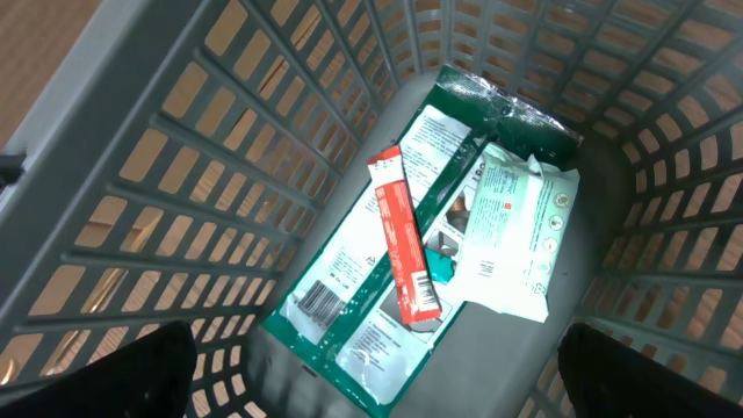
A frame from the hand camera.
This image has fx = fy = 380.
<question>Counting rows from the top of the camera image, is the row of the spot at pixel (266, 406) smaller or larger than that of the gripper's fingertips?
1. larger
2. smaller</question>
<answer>1.</answer>
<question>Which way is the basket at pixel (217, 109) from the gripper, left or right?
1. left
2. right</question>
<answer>1.</answer>
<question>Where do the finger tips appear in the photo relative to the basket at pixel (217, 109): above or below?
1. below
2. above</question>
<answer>1.</answer>
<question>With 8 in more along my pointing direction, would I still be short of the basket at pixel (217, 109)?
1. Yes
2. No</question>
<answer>2.</answer>
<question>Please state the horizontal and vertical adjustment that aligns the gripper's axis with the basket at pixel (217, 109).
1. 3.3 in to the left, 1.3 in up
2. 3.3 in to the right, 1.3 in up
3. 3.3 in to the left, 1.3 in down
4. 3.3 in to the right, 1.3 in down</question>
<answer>1.</answer>
